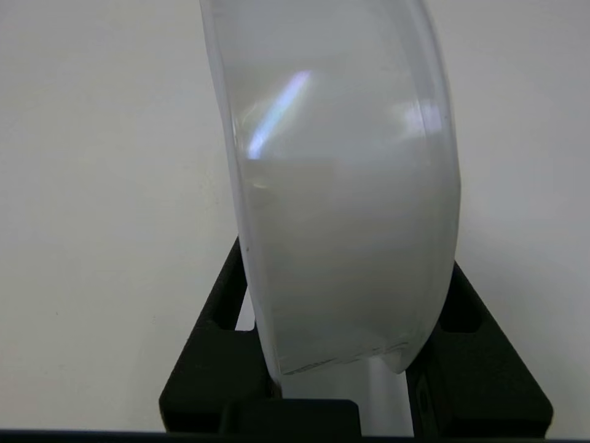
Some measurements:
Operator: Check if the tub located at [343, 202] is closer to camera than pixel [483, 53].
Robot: yep
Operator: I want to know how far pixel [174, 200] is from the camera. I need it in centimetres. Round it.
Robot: 18
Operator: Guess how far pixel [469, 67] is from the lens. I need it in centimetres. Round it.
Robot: 24
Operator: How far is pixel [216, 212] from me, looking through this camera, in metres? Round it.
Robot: 0.18
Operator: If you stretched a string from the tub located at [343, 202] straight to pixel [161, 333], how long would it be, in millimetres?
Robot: 110
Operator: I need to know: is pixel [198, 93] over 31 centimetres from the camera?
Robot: nope
